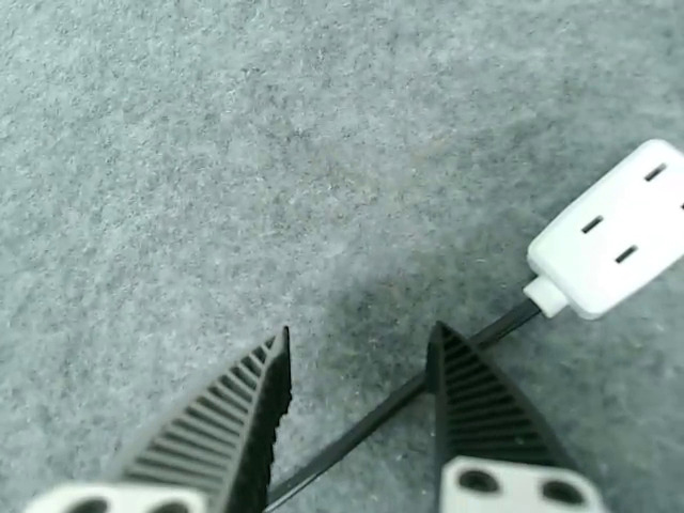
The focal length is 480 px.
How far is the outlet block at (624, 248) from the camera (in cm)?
13.0
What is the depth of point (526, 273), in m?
0.16
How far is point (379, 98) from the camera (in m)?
0.20
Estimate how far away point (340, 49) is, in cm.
21.5
